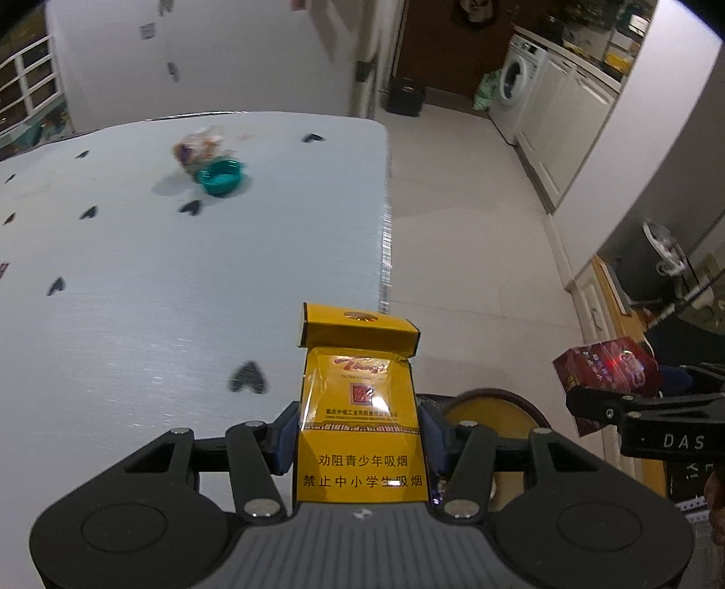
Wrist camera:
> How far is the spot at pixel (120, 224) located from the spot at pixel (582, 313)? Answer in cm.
roughly 155.0 centimeters
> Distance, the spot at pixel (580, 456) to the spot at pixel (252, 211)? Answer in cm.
roughly 33.6 centimeters
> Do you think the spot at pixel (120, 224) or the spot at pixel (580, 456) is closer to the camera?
the spot at pixel (580, 456)
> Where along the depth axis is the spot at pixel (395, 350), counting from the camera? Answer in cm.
roughly 15.6 centimeters
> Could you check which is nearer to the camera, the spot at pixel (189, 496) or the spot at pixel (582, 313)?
the spot at pixel (189, 496)
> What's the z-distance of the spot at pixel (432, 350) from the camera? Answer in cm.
roughly 112.7 centimeters
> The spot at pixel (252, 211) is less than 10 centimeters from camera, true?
no
